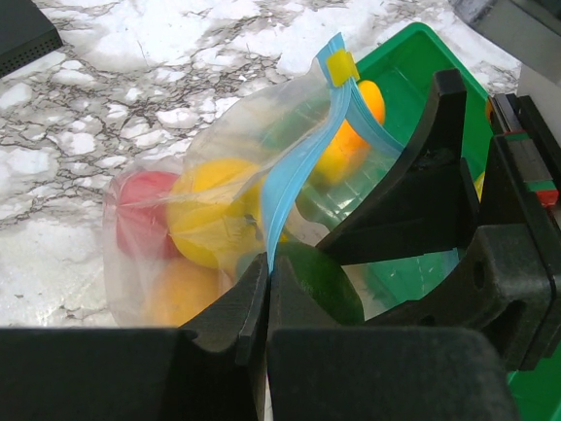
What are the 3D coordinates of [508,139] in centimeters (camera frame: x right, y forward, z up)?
(7.3, 12.0, 2.3)

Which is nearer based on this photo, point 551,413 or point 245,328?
point 245,328

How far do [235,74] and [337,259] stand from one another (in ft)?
0.89

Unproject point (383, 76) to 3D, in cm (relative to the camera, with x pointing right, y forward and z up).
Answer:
(12.3, 45.2, 16.0)

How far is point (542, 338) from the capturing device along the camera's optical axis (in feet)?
0.34

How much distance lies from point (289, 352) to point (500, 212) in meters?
0.11

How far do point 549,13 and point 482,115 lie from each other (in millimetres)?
387

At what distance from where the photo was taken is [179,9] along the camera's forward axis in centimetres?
41.2

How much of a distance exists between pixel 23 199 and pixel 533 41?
0.37m

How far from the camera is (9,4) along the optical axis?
0.34 metres

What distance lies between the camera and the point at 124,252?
1.084 ft

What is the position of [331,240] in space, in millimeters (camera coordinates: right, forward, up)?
(28, 208, -16)

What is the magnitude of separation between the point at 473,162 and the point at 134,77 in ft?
1.29

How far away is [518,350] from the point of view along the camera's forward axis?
0.11 meters

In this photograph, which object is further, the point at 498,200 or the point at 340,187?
the point at 340,187

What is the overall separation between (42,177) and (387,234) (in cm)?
30.1

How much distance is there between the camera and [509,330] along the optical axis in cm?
10.4

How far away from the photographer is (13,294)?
0.31 m

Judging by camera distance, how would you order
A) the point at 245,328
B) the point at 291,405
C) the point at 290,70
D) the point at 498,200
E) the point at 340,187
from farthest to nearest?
1. the point at 290,70
2. the point at 340,187
3. the point at 498,200
4. the point at 245,328
5. the point at 291,405

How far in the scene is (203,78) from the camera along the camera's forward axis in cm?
39.8

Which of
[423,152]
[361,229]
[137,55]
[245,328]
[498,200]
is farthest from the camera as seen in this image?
[137,55]

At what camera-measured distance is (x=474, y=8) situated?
0.08 meters

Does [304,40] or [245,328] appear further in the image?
[304,40]
